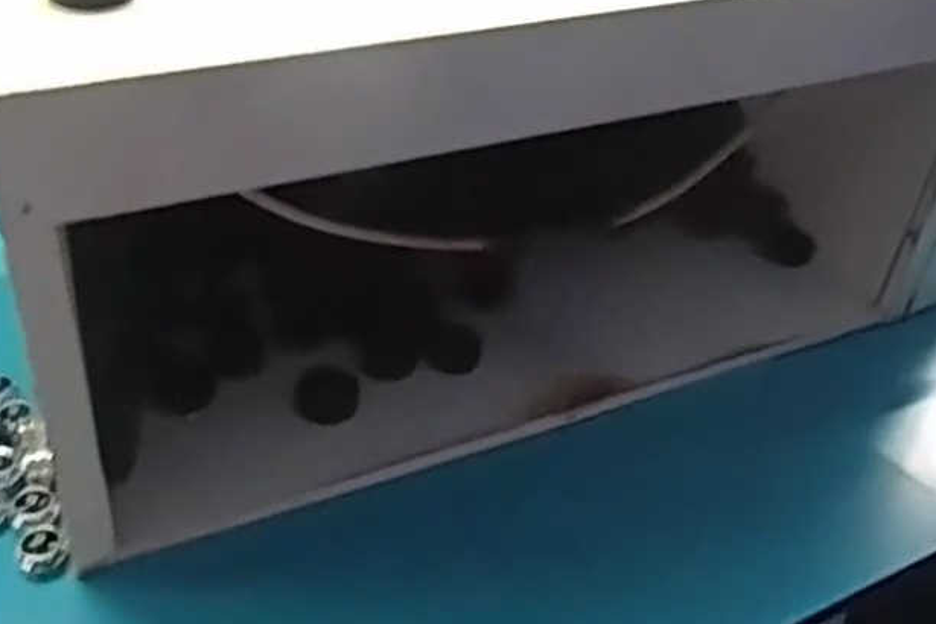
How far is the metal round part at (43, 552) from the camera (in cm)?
50.3
